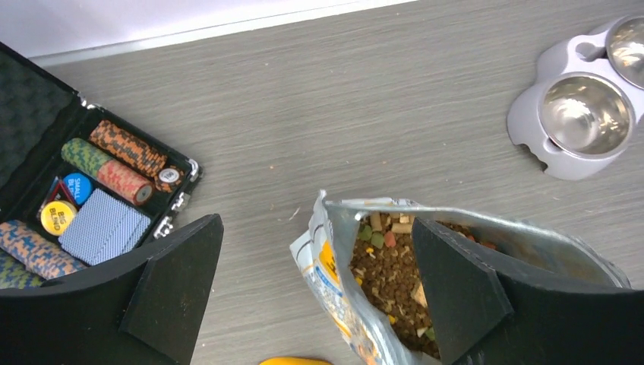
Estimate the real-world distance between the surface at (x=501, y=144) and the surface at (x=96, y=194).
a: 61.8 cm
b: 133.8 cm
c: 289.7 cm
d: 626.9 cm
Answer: a
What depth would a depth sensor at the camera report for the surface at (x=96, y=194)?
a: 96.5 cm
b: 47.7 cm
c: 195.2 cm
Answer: b
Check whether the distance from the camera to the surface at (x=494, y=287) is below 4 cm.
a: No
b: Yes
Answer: a
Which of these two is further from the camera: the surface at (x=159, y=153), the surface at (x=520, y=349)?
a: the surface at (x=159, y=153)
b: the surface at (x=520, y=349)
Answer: a
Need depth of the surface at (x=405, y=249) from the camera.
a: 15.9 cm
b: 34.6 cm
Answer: b
